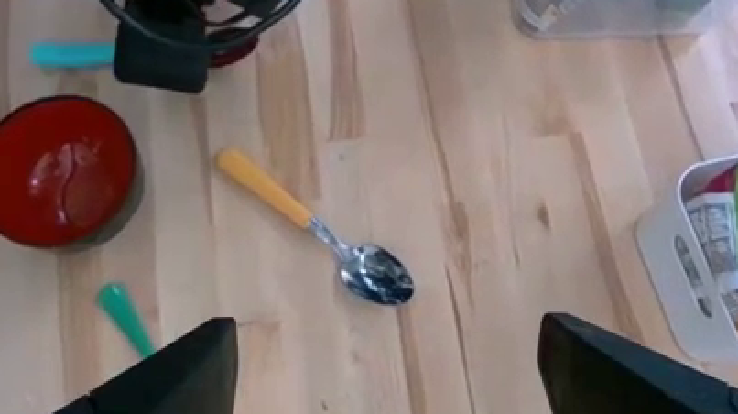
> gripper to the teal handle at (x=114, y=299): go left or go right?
left
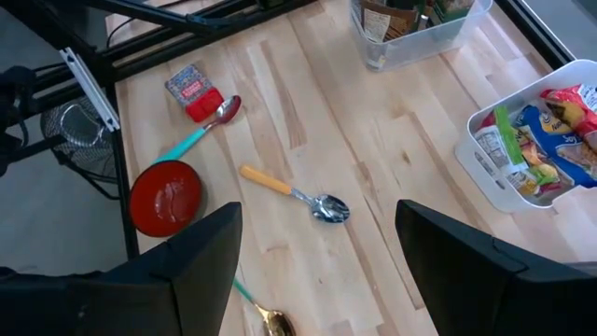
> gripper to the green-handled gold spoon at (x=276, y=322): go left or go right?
left
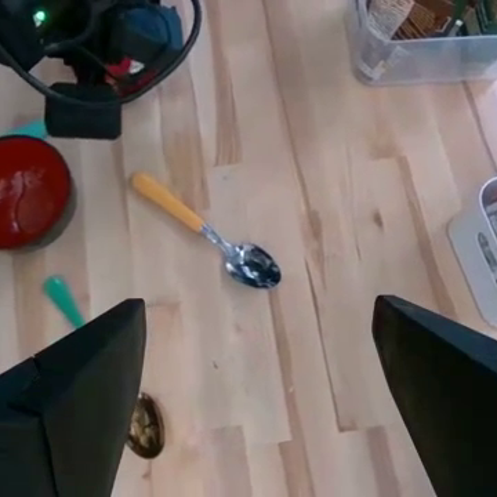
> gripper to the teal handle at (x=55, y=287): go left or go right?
left
